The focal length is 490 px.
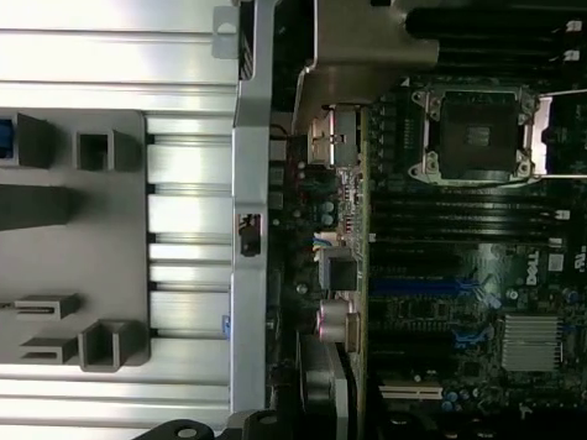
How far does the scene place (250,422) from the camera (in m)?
0.108

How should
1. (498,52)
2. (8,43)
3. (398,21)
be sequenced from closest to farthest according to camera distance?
(398,21)
(498,52)
(8,43)

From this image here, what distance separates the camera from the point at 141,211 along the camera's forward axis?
0.391 m

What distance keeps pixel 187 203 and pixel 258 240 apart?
18.3 cm

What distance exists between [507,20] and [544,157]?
105 mm

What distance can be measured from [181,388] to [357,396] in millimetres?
319

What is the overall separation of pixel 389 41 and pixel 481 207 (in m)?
0.298

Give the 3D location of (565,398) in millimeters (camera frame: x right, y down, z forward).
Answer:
(219, 144, 380)

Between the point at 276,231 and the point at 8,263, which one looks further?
the point at 8,263

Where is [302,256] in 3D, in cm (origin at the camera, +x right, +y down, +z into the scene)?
(0.7, 2.8, 37.6)

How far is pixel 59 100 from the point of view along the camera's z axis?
1.280 feet

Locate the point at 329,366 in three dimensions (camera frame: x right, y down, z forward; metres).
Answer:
(0.010, 0.040, 0.132)

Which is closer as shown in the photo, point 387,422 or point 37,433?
point 387,422

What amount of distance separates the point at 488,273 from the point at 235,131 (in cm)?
24.7

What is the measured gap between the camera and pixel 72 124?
388mm

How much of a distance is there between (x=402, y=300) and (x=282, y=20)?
220 mm

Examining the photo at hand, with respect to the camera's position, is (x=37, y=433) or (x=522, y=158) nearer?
(x=522, y=158)

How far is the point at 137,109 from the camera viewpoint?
38.9cm

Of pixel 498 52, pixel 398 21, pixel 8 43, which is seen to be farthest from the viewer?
pixel 8 43

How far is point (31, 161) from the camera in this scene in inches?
14.37

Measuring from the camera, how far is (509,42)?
14.25 inches

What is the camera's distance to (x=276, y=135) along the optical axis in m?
0.344

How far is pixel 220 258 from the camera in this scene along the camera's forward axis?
0.396 meters
